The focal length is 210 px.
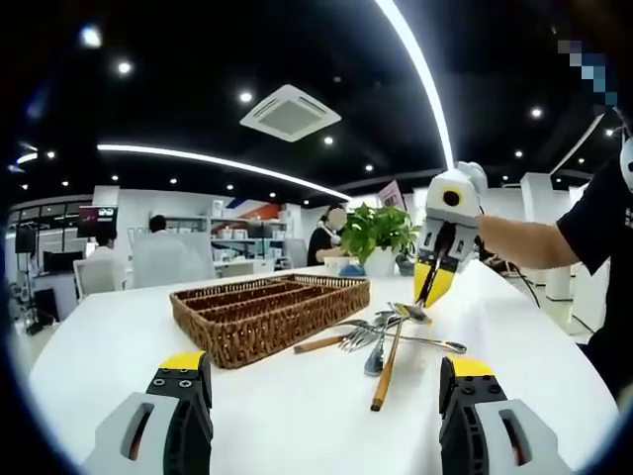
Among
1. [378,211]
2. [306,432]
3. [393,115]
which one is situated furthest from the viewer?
[393,115]

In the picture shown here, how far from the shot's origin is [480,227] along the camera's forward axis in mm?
231

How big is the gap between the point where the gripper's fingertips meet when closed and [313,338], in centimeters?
16.1

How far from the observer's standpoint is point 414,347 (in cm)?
22.1

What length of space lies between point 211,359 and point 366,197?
561.6cm

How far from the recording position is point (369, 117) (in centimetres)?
237.9

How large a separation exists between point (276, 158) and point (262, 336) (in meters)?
3.91

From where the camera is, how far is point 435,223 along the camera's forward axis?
0.863ft

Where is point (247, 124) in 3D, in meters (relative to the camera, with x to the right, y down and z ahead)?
(-0.950, -1.579, 1.992)

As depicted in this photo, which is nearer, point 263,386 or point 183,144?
point 263,386

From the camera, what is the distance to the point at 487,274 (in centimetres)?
65.7

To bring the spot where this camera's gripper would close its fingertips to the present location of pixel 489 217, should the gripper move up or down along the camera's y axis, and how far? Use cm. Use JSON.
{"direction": "up", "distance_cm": 11.4}

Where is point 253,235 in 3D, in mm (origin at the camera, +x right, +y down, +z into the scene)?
(-1578, -464, 4264)

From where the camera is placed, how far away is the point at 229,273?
9.889 feet

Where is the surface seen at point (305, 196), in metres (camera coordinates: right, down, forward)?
(-0.626, -1.686, 5.663)

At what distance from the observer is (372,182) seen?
465.8cm

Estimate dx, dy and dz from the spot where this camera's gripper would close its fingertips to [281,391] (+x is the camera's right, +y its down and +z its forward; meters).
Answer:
(-0.038, 0.068, 0.029)

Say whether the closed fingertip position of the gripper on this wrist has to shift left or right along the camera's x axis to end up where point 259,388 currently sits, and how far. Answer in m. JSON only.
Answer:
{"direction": "left", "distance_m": 0.059}

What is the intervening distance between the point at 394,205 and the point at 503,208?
3710 millimetres

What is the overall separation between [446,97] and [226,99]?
2670 millimetres

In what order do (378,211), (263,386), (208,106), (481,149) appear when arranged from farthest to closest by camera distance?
(481,149) > (208,106) > (378,211) > (263,386)

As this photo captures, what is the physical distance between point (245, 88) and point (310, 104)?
2.603ft

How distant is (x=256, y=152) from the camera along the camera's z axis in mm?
3201

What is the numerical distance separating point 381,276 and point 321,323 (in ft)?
1.91

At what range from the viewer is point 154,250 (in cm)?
75.5

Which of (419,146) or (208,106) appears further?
(419,146)

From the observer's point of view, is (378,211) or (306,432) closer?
(306,432)
